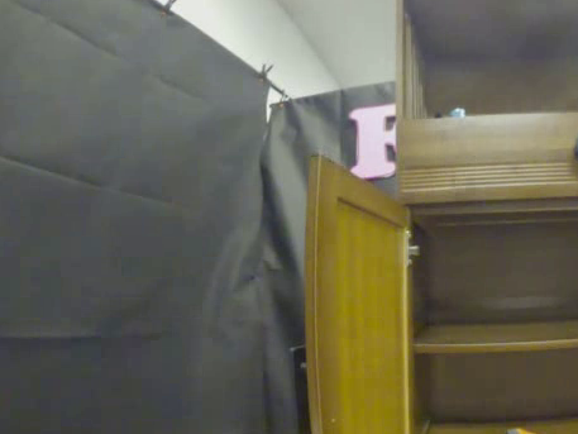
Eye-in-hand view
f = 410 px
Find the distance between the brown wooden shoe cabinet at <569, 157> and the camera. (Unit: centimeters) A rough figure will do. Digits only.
44
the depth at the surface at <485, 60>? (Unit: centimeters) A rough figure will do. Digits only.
92
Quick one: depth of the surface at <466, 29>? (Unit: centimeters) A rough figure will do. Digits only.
84
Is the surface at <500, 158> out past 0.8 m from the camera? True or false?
False.
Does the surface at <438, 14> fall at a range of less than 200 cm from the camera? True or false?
True.
